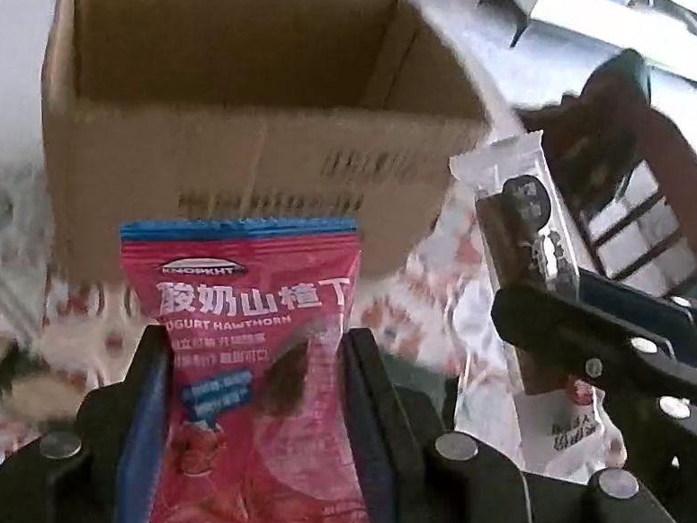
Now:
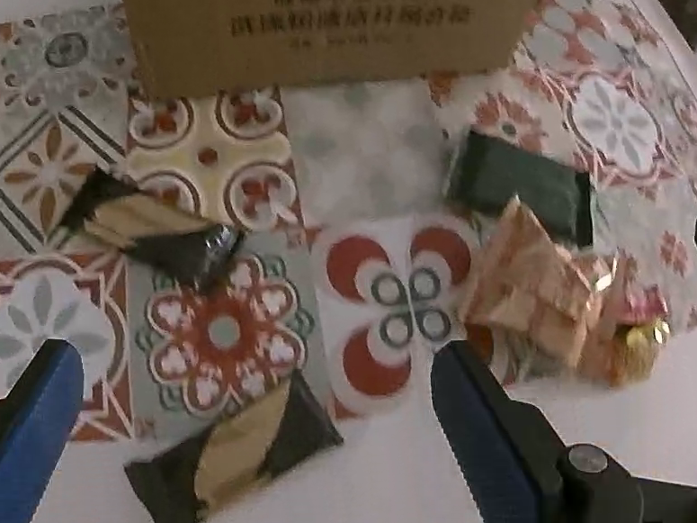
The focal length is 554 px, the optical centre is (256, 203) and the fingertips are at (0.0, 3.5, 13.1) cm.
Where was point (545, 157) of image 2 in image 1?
[419, 363]
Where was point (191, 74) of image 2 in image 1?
[105, 268]
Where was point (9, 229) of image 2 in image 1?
out of view
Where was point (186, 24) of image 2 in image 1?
[105, 233]
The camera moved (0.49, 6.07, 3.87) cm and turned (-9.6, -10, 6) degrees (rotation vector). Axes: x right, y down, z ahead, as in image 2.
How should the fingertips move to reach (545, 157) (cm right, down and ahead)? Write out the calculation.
In image 1: (419, 363)
Lens distortion: too large to triangulate
Estimated depth ≈ 28.7 cm
Right of the camera ≈ 16.6 cm
Down from the camera ≈ -2.7 cm
From the fingertips = (right, down, depth) - fingertips = (16.6, -2.7, 28.7) - (0.0, 3.5, 13.1) = (16.6, -6.2, 15.6) cm
If I closed now, would that point be between the fingertips? no
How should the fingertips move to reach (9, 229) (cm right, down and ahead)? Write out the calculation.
In image 1: out of view, so can't triangulate
Estimated depth ≈ 28.1 cm
Right of the camera ≈ -13.5 cm
Down from the camera ≈ 1.4 cm
From the fingertips = (right, down, depth) - fingertips = (-13.5, 1.4, 28.1) - (0.0, 3.5, 13.1) = (-13.5, -2.1, 15.0) cm
If I closed now, would that point be between the fingertips? no
